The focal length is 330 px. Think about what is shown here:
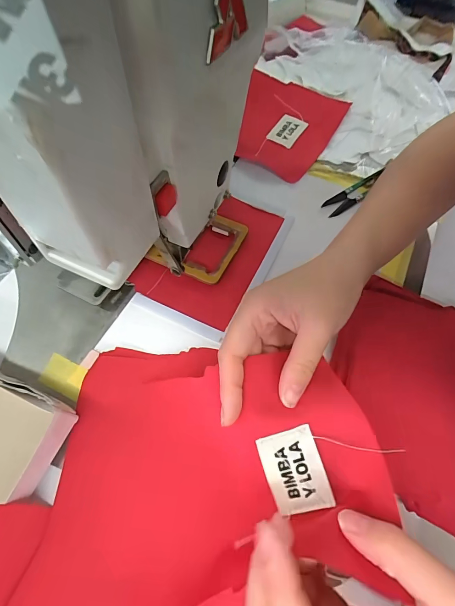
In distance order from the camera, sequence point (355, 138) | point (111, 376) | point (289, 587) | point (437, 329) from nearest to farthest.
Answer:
1. point (289, 587)
2. point (111, 376)
3. point (437, 329)
4. point (355, 138)

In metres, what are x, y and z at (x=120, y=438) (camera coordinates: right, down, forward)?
(-0.075, 0.096, 0.230)

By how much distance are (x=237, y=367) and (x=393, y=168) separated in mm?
239

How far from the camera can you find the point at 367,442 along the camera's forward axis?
0.20 meters

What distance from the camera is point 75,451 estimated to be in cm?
23.4

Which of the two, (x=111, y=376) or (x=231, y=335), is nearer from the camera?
(x=231, y=335)

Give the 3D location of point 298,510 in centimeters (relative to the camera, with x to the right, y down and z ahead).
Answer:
(4.3, 12.6, 19.8)

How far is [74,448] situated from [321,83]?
0.53 m

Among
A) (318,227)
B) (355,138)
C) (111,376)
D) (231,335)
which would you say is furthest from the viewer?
(355,138)

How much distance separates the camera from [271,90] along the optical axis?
433mm

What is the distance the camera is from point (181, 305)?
29.6 centimetres

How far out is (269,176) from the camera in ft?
1.26

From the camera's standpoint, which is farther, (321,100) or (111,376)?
(321,100)

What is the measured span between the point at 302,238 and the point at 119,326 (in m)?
0.21

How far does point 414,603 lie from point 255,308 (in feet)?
0.52

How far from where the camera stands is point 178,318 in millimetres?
292

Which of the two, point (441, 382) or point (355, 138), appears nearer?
point (441, 382)

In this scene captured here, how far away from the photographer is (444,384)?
0.27 meters

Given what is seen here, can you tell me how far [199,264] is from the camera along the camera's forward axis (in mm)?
314

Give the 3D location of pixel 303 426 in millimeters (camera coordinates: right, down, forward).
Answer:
(47, 76, 203)

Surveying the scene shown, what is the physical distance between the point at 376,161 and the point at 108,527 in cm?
46.0

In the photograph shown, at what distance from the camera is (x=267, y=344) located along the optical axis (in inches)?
9.20

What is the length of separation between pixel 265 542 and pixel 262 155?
1.248 feet
